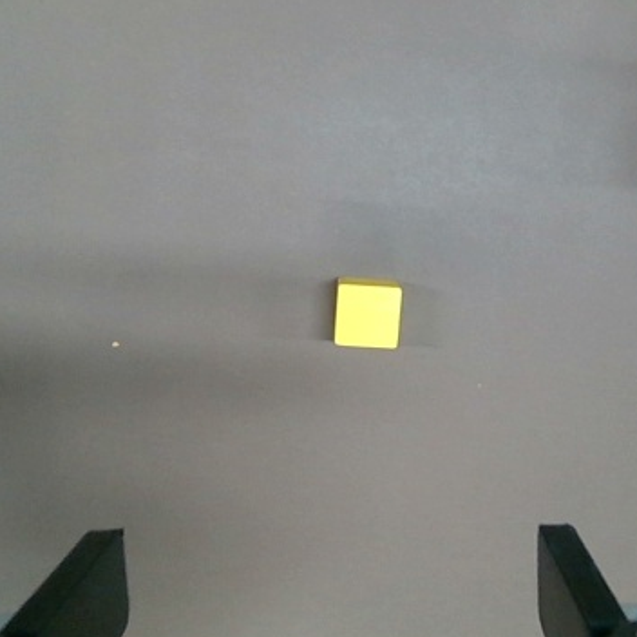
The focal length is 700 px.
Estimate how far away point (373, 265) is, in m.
0.59
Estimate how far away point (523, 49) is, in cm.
57.7
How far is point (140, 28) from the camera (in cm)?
55.6
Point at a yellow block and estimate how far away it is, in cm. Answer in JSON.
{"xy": [368, 310], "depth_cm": 55.0}
